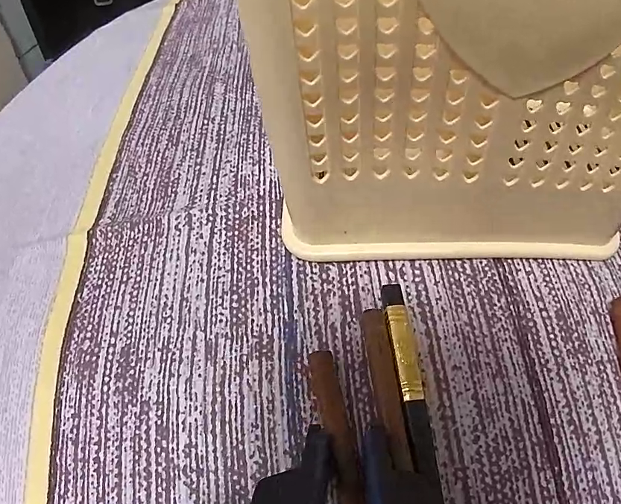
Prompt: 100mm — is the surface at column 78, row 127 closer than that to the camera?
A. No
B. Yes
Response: A. No

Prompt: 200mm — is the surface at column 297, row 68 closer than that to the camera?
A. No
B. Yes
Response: B. Yes

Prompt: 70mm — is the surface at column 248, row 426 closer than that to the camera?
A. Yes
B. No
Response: B. No

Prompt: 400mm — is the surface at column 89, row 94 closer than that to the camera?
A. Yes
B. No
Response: A. Yes

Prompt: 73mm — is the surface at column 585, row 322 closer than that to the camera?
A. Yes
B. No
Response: B. No

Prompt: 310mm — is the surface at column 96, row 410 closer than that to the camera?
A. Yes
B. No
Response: A. Yes

